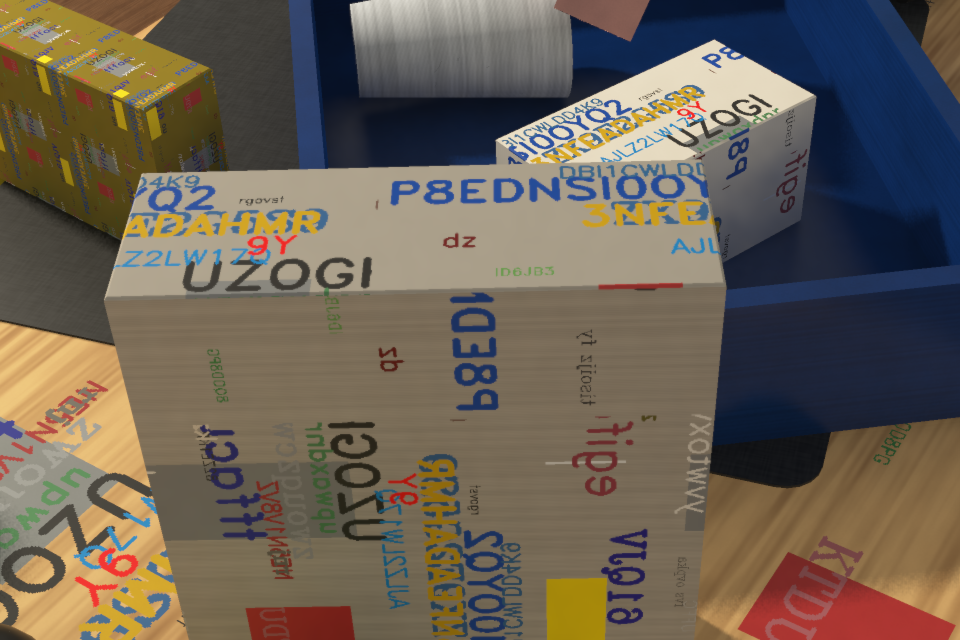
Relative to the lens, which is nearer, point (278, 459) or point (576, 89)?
point (278, 459)

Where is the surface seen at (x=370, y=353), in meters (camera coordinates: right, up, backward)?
(-0.030, -0.009, -0.422)

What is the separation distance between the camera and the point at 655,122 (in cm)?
69.2

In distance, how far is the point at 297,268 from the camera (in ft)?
1.369

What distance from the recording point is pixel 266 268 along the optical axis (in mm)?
418

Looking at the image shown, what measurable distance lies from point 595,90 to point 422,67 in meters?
0.106

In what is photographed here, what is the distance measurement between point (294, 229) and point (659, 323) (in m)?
0.105

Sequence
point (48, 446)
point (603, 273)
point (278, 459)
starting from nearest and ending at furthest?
point (603, 273), point (278, 459), point (48, 446)

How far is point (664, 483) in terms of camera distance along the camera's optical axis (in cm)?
45.6

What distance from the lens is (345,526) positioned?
18.45 inches

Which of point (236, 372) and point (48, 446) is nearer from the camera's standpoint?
point (236, 372)

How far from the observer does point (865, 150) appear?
0.796 metres

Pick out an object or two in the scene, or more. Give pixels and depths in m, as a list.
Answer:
- cup [461,48]: 0.797 m

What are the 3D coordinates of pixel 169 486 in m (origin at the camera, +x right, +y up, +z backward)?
(-0.093, -0.050, -0.457)

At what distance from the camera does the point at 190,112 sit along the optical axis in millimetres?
708

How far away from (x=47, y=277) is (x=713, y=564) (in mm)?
354

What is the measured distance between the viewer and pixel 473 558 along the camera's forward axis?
47.8 centimetres

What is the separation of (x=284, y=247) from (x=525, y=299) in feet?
0.228
